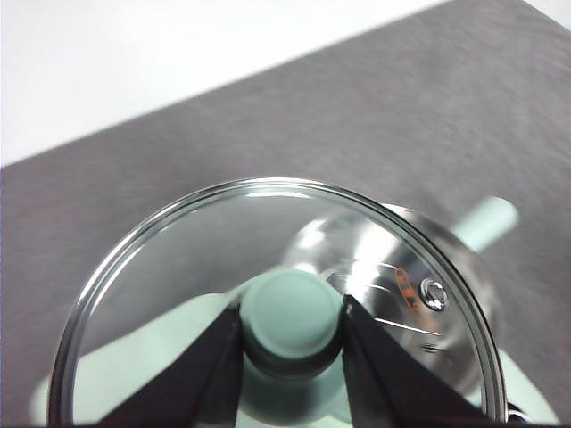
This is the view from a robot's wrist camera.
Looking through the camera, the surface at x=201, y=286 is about 17.4 cm away.
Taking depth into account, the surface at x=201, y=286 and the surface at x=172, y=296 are 1.2 cm apart.
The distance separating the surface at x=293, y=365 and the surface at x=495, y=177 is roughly 50.7 cm.
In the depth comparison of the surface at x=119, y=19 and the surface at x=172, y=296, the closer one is the surface at x=172, y=296.
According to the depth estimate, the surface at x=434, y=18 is 70.8 cm from the camera.
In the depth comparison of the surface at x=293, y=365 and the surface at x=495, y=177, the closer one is the surface at x=293, y=365.
